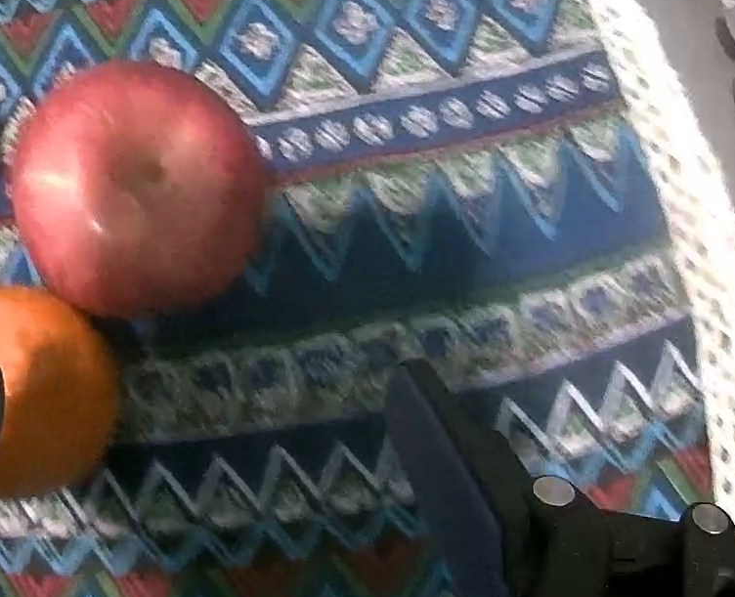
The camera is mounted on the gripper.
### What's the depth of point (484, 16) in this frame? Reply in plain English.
About 0.207 m.

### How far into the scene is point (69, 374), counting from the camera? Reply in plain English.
It's 0.134 m away.

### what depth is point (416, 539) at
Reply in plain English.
0.172 m from the camera.

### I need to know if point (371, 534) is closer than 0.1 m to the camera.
nope

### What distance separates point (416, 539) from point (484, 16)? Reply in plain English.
Straight line: 0.180 m.

